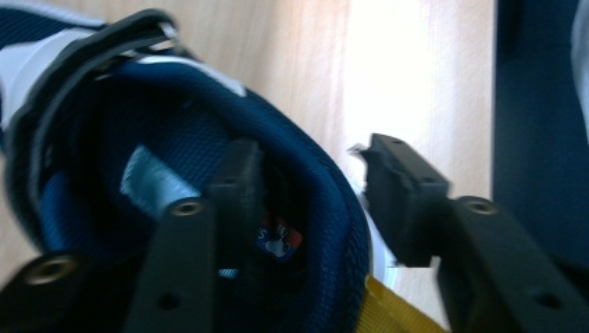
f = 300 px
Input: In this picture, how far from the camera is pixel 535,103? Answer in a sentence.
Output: The estimated depth of pixel 535,103 from the camera is 0.214 meters.
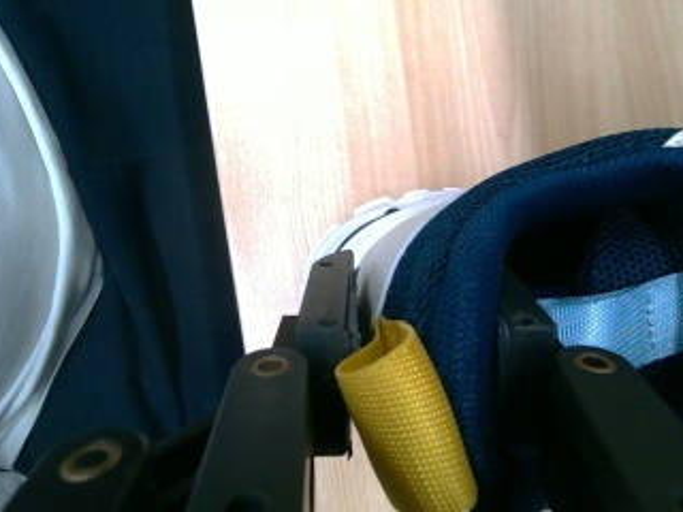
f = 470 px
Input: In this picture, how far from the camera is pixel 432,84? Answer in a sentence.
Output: The estimated depth of pixel 432,84 from the camera is 0.194 meters.
